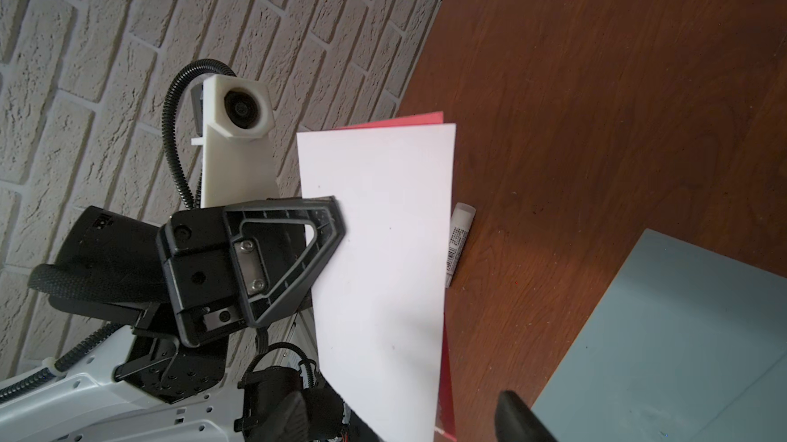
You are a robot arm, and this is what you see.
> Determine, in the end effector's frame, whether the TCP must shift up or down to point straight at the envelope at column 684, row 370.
Go down.
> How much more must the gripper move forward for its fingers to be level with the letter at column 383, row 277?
1.7 inches more.
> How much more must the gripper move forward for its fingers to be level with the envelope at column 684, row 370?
2.9 inches more.
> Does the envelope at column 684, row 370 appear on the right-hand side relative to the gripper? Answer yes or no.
yes
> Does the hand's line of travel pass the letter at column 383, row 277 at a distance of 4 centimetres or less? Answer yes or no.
yes
